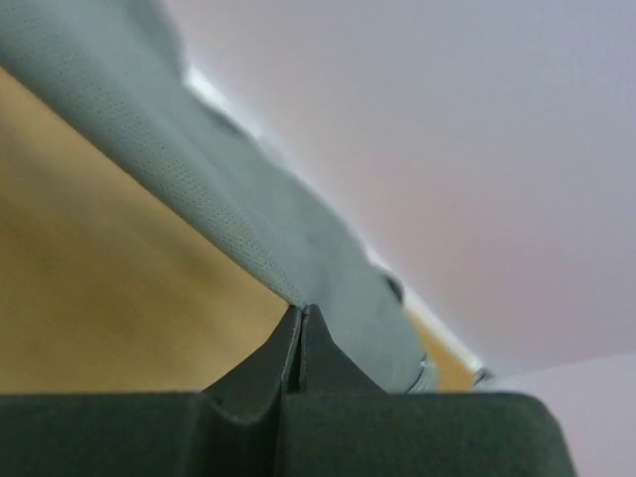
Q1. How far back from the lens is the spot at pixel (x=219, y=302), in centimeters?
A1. 57.1 cm

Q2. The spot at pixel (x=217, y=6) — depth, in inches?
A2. 23.3 in

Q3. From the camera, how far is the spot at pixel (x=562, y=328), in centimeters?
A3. 61.6 cm

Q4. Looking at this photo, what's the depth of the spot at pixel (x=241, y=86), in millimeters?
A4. 655 mm

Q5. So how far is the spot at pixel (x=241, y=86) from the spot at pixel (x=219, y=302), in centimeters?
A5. 31.0 cm

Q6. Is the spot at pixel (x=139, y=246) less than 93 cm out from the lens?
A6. Yes

